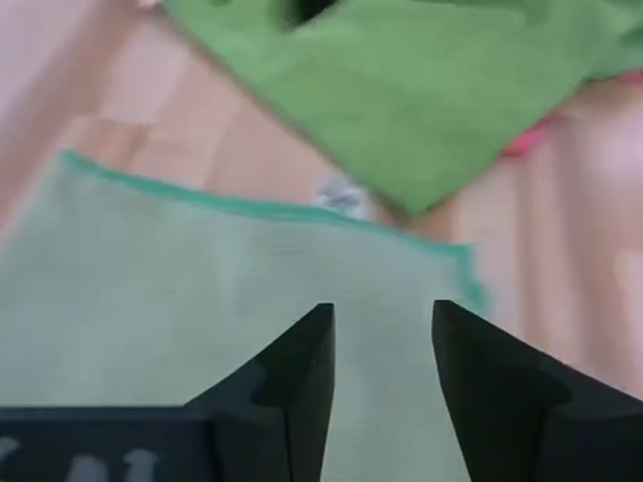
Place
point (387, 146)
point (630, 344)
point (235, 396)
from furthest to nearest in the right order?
point (387, 146) > point (630, 344) > point (235, 396)

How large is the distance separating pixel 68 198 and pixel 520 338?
23.1 centimetres

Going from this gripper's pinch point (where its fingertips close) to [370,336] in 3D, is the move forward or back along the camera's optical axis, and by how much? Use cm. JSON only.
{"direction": "forward", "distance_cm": 8.1}

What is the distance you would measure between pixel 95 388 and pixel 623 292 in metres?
0.243

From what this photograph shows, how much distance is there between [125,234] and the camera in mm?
215

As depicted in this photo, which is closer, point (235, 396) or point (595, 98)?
point (235, 396)

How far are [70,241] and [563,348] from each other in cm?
23.5

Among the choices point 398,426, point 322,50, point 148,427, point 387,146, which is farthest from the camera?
point 322,50

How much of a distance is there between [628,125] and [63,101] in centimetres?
35.2

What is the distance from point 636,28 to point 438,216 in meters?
0.210

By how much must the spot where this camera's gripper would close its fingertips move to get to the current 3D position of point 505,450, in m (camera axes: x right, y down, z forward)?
(0.014, 0.013, -0.042)

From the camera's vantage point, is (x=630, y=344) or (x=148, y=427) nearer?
(x=148, y=427)

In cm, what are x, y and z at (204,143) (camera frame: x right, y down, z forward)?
(-6.6, -5.5, 24.8)

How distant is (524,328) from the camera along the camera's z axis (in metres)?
0.194

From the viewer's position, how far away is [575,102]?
27.8cm

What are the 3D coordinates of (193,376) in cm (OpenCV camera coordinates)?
(-5.2, 5.6, 17.9)

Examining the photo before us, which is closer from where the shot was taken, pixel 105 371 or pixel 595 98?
pixel 105 371

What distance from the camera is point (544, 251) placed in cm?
21.6

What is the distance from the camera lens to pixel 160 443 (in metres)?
0.036

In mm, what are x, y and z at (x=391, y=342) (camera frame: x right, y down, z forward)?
(31, 45, 189)

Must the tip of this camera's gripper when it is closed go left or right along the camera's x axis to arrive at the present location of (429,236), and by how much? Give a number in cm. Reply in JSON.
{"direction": "right", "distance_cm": 4.0}

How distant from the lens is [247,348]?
0.610 ft

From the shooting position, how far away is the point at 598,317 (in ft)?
0.648

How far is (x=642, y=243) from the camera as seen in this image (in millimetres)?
221

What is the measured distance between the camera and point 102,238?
21.4 cm

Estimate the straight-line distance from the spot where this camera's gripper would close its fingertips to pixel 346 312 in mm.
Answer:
88

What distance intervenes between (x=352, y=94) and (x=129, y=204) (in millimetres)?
141
